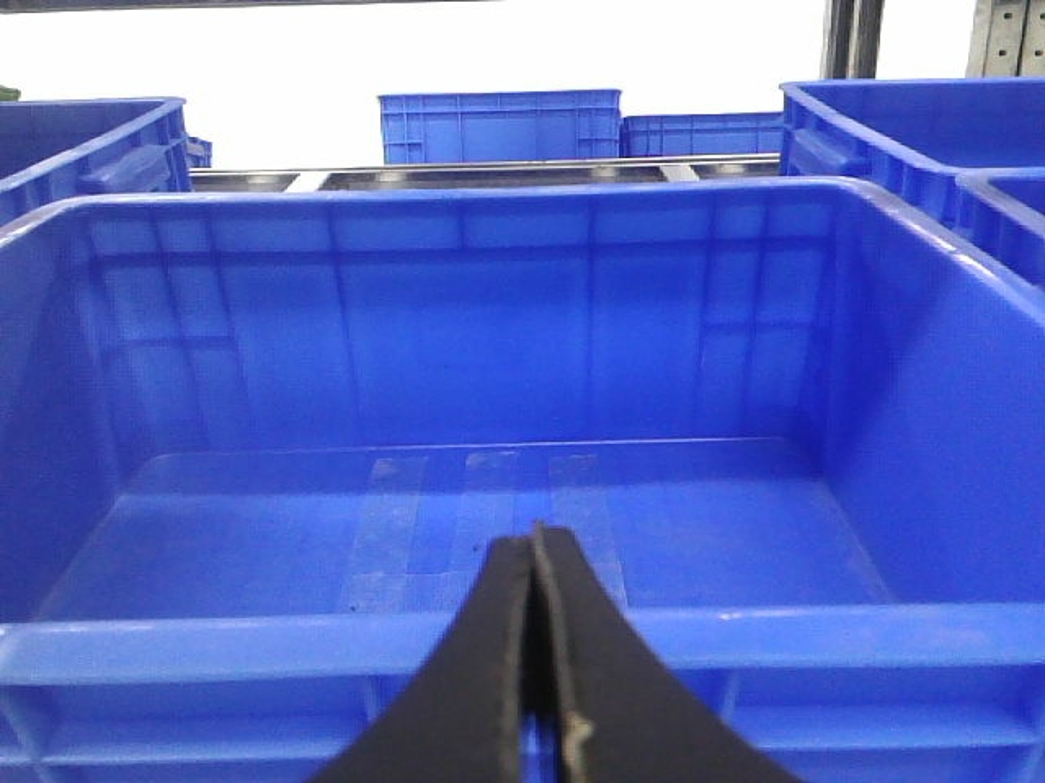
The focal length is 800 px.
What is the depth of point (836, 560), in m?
0.388
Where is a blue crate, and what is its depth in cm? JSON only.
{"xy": [567, 123], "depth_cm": 123.3}
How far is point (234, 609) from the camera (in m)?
0.370
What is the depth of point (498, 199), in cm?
40.7
